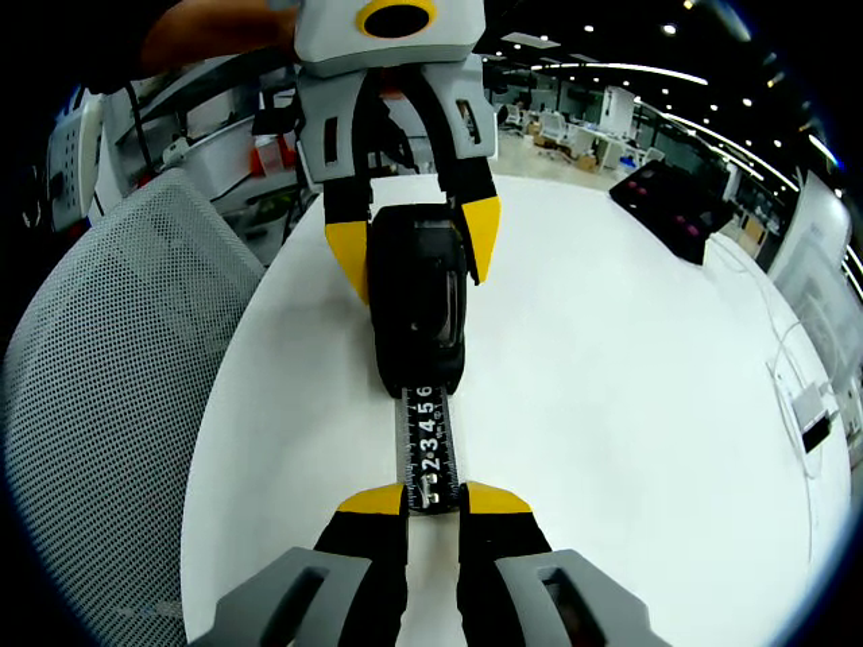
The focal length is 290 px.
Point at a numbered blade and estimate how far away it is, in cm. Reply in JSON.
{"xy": [429, 454], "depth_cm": 12.5}
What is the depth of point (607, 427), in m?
0.138
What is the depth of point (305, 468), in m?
0.126
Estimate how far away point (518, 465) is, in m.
0.129
